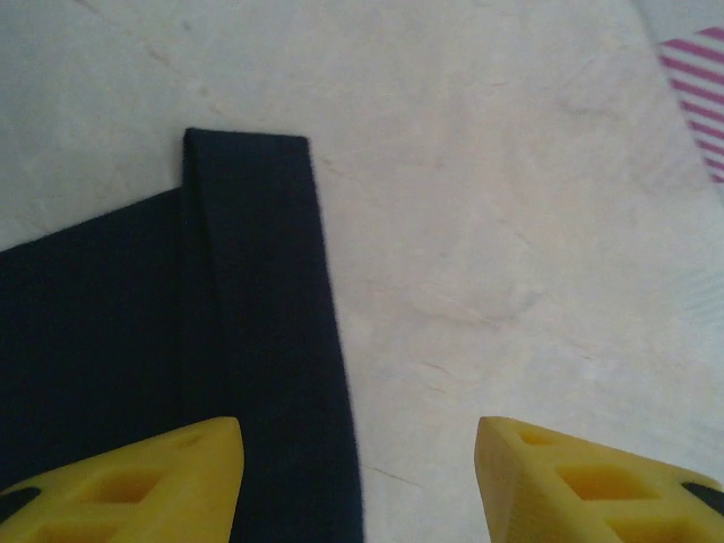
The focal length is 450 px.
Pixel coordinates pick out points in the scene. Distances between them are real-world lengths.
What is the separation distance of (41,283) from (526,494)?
0.311 feet

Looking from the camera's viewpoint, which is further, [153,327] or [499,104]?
[499,104]

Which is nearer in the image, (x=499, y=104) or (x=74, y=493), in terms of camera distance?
(x=74, y=493)

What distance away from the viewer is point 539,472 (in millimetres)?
67

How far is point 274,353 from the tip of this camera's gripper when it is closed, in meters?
0.03

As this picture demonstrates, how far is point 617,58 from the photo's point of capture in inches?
6.61

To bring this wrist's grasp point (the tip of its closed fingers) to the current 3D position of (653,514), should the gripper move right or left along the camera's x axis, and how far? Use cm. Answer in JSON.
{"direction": "right", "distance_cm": 3.8}

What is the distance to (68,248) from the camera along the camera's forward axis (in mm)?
86

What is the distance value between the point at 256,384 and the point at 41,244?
0.05 m

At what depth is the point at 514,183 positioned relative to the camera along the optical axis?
14.8cm

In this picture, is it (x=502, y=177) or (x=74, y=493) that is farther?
(x=502, y=177)

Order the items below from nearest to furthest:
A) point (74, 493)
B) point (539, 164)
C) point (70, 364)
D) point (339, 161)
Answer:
point (74, 493)
point (70, 364)
point (339, 161)
point (539, 164)

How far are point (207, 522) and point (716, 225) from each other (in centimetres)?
27.0

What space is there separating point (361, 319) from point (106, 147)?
0.242ft

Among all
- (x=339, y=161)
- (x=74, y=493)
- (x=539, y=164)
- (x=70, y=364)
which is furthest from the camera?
(x=539, y=164)

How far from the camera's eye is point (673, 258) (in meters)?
0.21

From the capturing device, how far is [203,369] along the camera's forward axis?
0.10 m

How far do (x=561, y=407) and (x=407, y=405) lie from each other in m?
0.08

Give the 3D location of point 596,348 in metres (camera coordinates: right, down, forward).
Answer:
(0.102, 0.032, 0.186)

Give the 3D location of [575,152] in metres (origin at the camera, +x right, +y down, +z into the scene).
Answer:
(0.081, -0.045, 0.162)

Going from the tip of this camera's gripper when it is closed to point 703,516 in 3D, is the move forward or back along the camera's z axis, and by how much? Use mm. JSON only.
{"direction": "back", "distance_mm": 37}

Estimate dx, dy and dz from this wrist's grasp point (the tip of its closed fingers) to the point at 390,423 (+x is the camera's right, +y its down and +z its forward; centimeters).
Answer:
(1.0, 1.1, 4.2)

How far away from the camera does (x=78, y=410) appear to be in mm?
91

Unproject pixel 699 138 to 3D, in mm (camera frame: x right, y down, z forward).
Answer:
(160, -63, 204)

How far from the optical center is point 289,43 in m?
0.10

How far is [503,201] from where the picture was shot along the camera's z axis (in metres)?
0.15

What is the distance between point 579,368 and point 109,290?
17.3 cm
